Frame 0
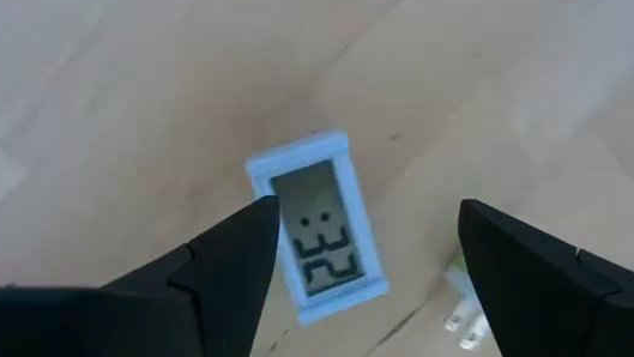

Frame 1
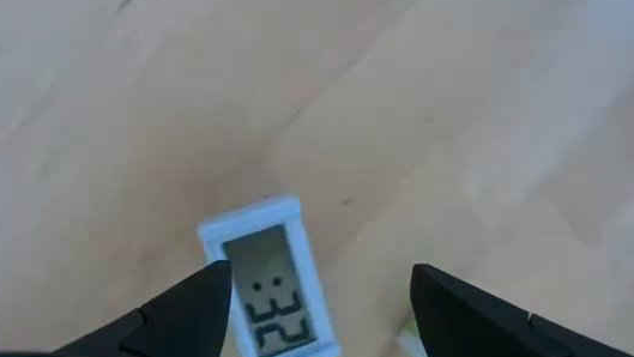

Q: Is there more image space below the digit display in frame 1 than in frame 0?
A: No.
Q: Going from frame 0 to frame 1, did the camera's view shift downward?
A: No.
